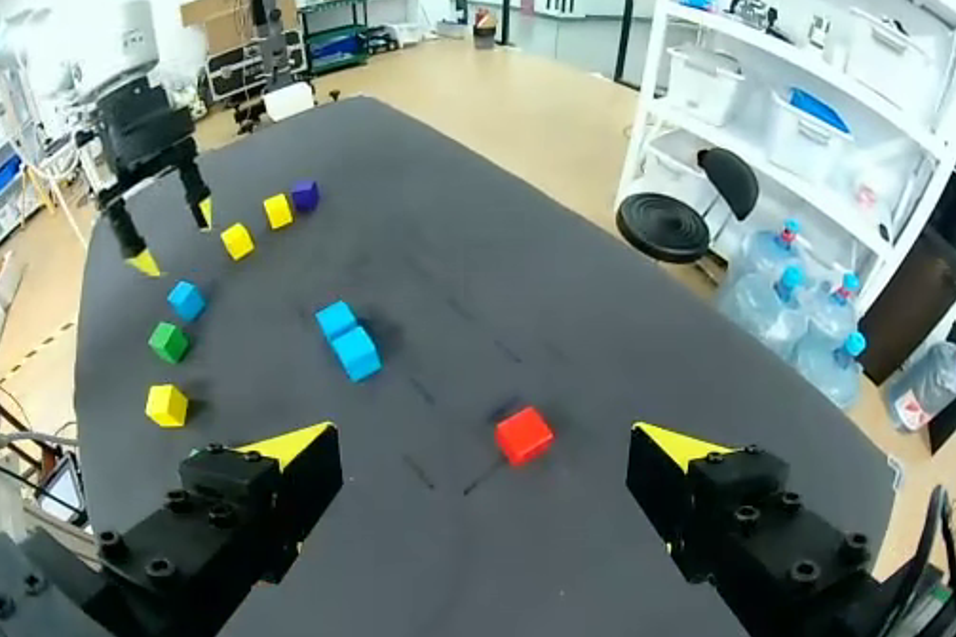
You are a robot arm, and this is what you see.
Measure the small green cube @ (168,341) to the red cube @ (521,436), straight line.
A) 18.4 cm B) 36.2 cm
B
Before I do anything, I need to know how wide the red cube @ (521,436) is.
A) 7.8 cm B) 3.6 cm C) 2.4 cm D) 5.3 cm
B
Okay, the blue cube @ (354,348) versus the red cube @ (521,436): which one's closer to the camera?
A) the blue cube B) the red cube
B
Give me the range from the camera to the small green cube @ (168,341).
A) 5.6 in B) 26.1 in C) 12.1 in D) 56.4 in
C
